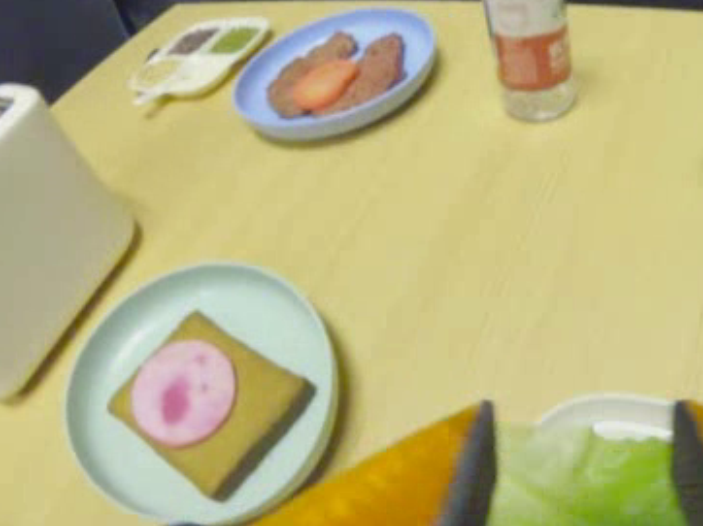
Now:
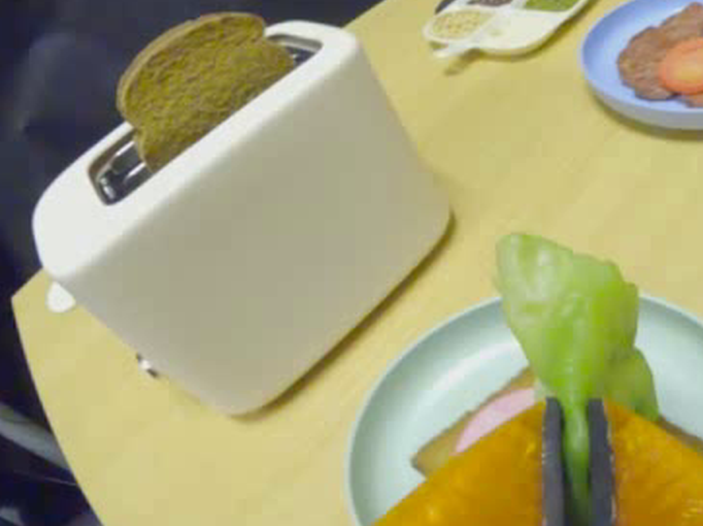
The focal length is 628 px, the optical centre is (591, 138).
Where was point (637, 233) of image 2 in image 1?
[259, 229]
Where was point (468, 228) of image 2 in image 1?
[150, 237]
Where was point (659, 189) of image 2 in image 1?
[280, 192]
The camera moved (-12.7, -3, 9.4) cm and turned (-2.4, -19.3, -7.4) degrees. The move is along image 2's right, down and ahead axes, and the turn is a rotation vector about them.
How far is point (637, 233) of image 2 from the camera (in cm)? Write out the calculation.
In image 1: (259, 229)
Lens distortion: too large to triangulate
Depth ≈ 37.1 cm
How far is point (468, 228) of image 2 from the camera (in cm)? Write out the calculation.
In image 1: (150, 237)
Lens distortion: too large to triangulate
Depth ≈ 40.1 cm
